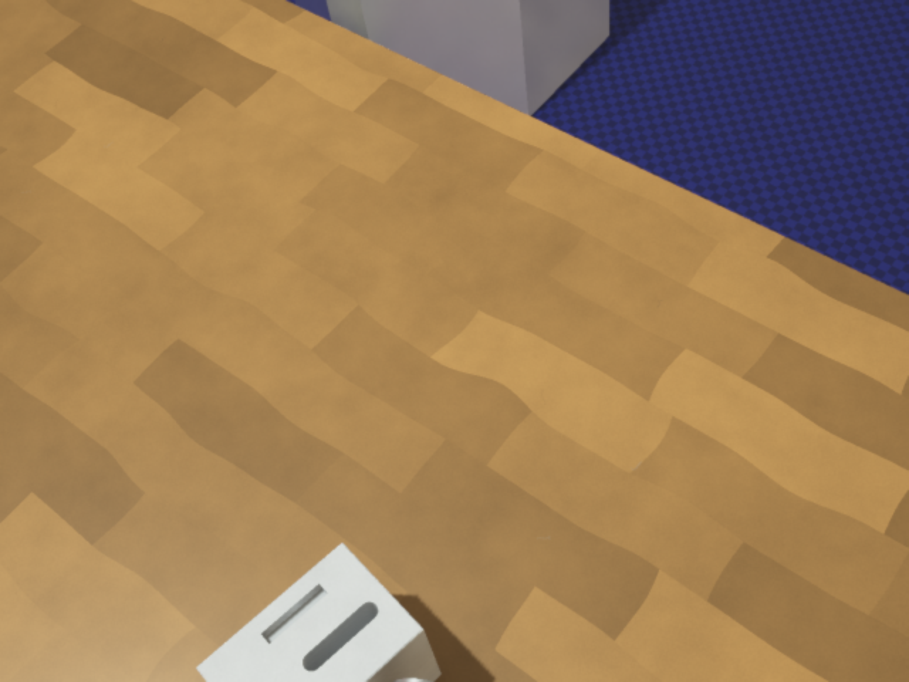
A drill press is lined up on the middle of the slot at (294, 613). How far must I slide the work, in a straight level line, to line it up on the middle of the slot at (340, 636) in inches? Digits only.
0.8
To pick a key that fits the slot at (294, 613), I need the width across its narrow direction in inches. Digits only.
0.2
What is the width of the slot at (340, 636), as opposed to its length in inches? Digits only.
0.3
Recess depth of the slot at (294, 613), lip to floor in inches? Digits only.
0.2
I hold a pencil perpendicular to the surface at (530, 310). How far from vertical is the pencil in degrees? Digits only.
0
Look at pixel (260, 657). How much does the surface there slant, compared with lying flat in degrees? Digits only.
0
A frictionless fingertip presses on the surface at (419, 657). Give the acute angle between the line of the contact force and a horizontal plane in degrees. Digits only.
0
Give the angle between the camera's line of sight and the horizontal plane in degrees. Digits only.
55
